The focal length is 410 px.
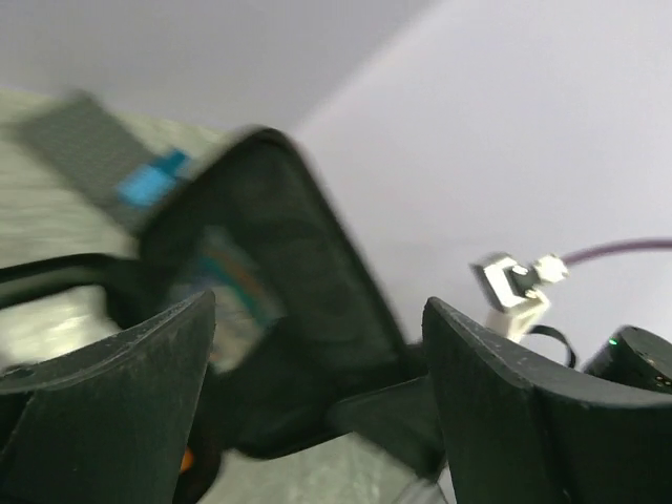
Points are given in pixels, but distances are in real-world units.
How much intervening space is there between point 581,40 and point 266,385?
0.607 meters

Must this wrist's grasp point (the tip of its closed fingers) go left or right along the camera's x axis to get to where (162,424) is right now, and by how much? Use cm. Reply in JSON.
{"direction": "left", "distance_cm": 3.8}

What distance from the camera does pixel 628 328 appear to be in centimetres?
27.7

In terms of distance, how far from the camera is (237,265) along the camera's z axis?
1.137 ft

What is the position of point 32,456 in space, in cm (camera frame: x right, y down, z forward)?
(-4.5, 3.0, 6.0)

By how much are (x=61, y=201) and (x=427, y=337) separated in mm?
507

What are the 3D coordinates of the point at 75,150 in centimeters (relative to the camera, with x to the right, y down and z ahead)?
(-32.3, -13.0, 50.7)

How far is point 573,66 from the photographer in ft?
1.862

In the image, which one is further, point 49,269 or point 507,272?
point 49,269

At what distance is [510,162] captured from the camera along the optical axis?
2.052ft

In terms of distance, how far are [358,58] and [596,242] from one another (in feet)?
1.611

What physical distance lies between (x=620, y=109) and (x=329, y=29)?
0.430 metres

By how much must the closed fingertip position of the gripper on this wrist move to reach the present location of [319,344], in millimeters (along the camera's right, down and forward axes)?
(-6, 55, 181)

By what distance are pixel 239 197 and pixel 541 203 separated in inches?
18.61

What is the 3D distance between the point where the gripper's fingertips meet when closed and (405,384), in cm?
15.8

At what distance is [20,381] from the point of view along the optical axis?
0.070 meters

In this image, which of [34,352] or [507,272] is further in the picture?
[34,352]

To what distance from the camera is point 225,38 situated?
0.567 m

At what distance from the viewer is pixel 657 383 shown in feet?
0.796

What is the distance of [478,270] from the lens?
319mm

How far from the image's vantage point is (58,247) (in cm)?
46.1

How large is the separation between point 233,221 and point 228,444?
0.224 metres

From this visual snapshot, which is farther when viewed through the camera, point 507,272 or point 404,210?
point 404,210

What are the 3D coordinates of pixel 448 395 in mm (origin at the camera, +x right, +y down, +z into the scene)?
(32, 39, 114)

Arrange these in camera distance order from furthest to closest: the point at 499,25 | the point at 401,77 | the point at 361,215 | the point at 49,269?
1. the point at 361,215
2. the point at 401,77
3. the point at 499,25
4. the point at 49,269

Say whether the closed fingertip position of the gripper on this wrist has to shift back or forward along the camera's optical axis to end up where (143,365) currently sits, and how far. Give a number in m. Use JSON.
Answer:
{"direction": "back", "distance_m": 0.056}

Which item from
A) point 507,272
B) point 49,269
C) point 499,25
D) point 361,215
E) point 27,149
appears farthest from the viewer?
point 361,215
